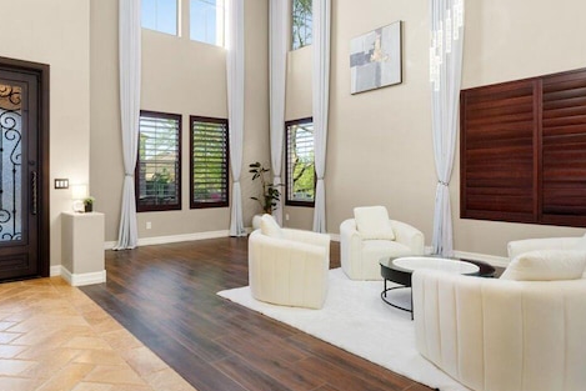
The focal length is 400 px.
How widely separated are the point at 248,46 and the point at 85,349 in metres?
7.37

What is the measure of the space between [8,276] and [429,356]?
15.0 ft

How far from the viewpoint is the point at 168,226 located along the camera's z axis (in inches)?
291

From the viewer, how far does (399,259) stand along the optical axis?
13.4ft

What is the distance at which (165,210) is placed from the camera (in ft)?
24.1

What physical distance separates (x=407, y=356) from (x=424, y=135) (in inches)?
175

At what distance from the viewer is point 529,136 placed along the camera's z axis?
18.1 feet

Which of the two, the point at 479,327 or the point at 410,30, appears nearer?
the point at 479,327

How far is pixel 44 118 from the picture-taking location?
455cm

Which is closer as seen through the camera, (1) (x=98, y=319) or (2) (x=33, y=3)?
(1) (x=98, y=319)

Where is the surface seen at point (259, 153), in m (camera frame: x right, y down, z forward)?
(-0.78, -0.95, 8.85)

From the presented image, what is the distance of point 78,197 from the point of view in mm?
4816

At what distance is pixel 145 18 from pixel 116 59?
3.64ft

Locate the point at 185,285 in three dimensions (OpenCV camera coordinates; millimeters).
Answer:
(-1234, 1027, 4416)

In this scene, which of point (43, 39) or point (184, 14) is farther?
point (184, 14)

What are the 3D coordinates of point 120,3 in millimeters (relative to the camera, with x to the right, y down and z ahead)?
(-2972, -3308, 6552)

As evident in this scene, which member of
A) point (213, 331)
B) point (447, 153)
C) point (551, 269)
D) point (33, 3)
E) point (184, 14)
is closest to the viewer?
point (551, 269)

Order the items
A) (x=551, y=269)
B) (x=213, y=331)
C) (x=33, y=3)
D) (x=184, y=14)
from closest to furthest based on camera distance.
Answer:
(x=551, y=269) < (x=213, y=331) < (x=33, y=3) < (x=184, y=14)

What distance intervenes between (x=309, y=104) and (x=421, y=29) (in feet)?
8.59

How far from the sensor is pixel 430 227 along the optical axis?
6436mm

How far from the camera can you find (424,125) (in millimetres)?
6463

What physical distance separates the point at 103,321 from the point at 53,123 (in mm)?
2754

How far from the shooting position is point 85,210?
15.4 ft
